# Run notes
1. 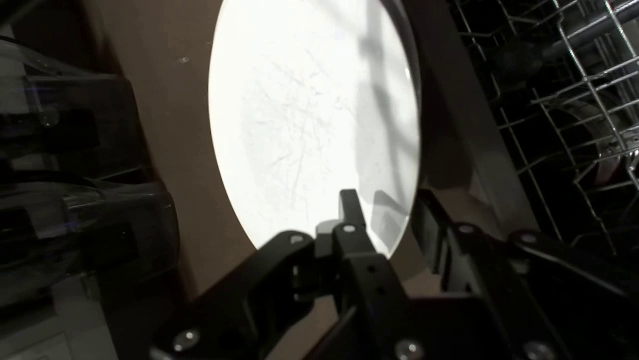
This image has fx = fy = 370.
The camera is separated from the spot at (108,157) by 22.2 inches.
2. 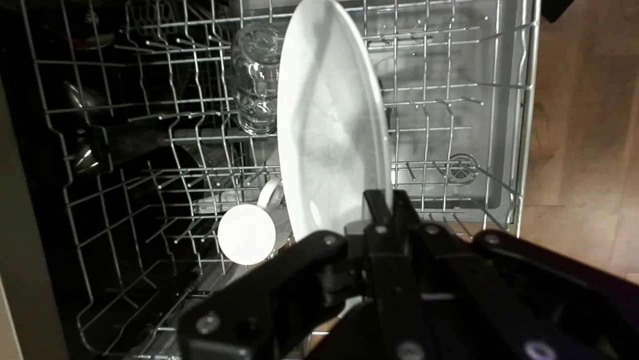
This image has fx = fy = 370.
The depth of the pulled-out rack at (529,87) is 14.3 inches.
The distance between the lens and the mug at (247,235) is 19.3 inches.
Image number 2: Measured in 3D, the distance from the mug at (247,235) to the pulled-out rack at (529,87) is 14.6 inches.
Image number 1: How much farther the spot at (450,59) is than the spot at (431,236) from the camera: 2.1 inches.
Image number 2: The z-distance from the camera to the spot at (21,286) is 11.8 inches.
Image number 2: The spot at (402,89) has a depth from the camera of 20.6 inches.
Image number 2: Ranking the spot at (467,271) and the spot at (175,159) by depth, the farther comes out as the spot at (175,159).
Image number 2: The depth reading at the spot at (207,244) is 24.6 inches.
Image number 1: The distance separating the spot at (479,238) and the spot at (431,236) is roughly 0.9 inches.
